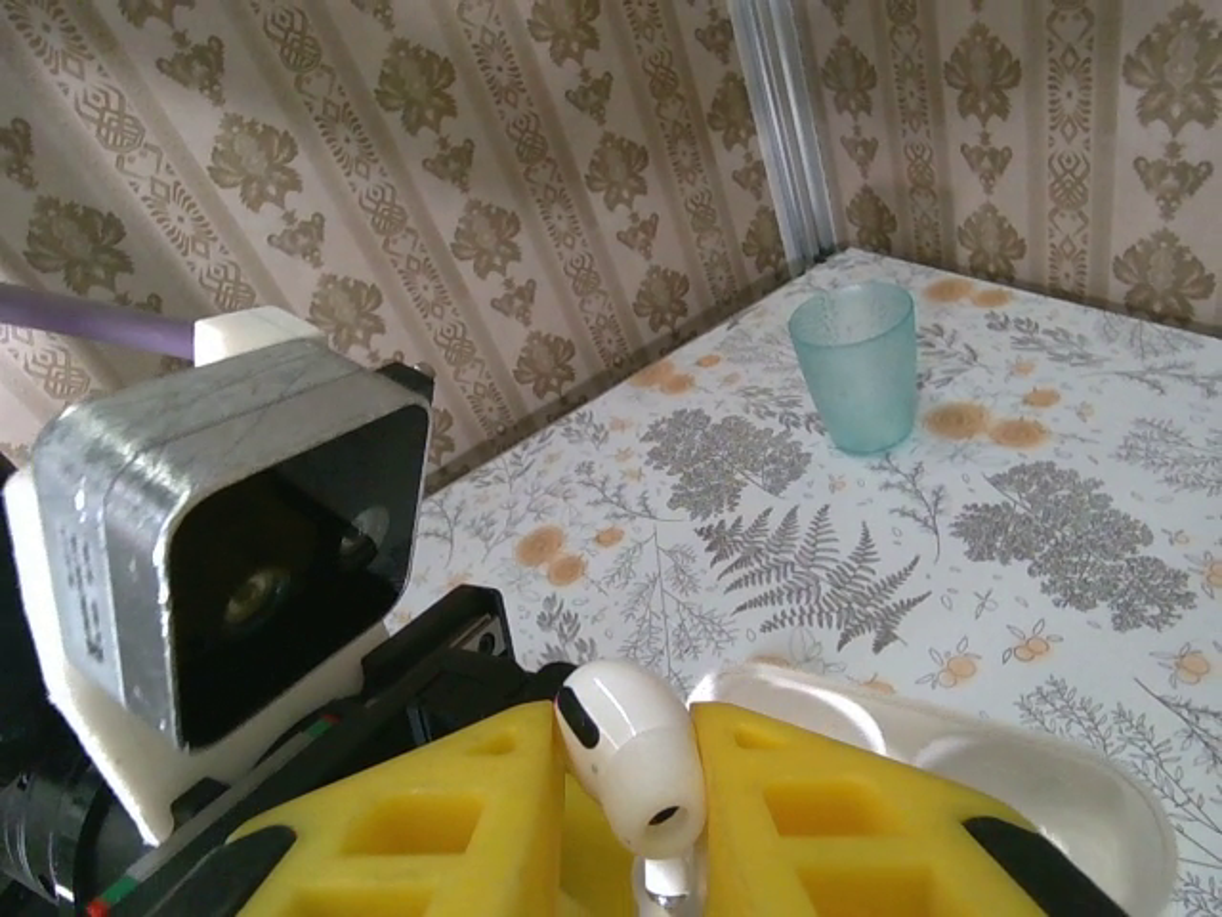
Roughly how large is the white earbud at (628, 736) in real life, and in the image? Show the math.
Actual size ≈ 2.1 cm
Opposite edges: (604, 662), (668, 856)
Apparent size = √((668 - 604)² + (856 - 662)²) = 204 px
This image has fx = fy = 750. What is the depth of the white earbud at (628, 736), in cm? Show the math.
Distance from the camera = focal length · actual size / apparent size = 750 · 2.1 / 204 = 7.7 cm
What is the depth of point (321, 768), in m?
0.114
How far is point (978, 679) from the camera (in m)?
0.358
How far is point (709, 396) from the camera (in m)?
0.635
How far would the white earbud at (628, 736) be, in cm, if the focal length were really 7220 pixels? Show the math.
Distance from the camera = focal length · actual size / apparent size = 7220 · 2.1 / 204 = 74.3 cm
